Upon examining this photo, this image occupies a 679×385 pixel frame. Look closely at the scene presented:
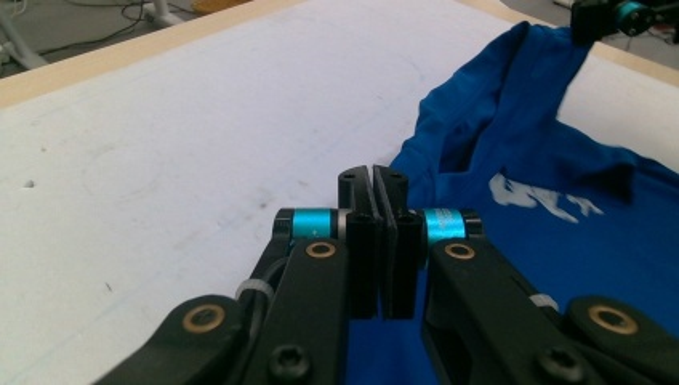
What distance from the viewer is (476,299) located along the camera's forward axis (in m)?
0.06

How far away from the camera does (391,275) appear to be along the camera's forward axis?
8.4cm

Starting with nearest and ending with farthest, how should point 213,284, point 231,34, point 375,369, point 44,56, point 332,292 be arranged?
point 332,292 < point 375,369 < point 213,284 < point 231,34 < point 44,56

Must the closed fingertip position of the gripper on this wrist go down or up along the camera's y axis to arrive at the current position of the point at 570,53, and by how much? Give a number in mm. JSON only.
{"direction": "up", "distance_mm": 88}

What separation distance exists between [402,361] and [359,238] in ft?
0.36

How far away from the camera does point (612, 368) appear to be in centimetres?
5.0

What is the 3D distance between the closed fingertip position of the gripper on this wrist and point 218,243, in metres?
0.13

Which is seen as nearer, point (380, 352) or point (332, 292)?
point (332, 292)

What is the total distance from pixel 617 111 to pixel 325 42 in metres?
0.30

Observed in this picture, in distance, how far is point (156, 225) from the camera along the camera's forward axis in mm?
210

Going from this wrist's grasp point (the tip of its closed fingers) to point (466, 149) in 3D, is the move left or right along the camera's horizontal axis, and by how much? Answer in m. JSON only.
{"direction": "right", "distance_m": 0.066}

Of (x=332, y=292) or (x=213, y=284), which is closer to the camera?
(x=332, y=292)

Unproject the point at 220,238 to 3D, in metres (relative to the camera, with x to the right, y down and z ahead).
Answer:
(-0.072, 0.027, 0.209)

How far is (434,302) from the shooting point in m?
0.07

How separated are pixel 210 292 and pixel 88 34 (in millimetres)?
1920

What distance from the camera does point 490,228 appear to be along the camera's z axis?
0.23 meters

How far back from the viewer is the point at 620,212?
249mm

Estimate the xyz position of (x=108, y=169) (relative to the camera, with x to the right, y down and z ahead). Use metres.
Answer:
(-0.158, -0.016, 0.235)

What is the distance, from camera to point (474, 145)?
207mm

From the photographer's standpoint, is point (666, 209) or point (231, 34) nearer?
point (666, 209)

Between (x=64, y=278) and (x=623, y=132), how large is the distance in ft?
1.46

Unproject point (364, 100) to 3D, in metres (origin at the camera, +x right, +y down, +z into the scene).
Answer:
(0.022, -0.083, 0.312)

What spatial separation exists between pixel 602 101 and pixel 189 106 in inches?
15.70

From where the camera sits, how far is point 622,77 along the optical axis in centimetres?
38.9

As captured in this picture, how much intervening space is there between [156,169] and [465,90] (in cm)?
20.7

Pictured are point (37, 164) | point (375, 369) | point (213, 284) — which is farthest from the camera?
point (37, 164)

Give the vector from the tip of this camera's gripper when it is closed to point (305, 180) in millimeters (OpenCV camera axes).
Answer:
(-34, -10, 133)
